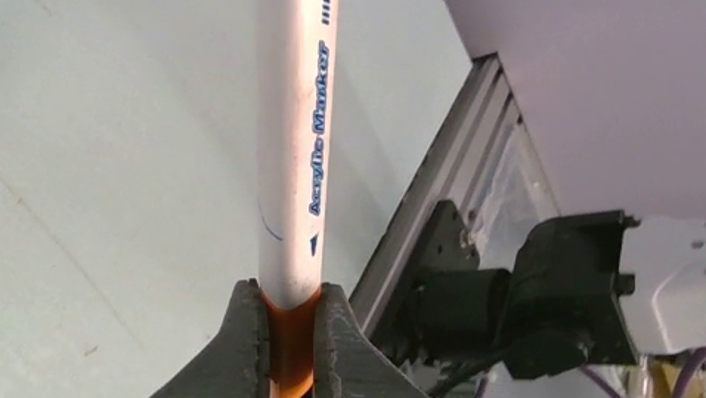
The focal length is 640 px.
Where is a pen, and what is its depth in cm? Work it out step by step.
Pixel: (302, 89)
Opposite edges: (257, 134), (330, 134)
Span in the image = 330 - 257 = 73 px
Physical span ≈ 1.2 cm
Distance = focal length * physical span / span in the image = 640 * 1.2 / 73 = 10.5 cm
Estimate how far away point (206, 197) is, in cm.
32.0
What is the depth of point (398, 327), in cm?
41.8
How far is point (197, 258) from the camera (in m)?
0.312
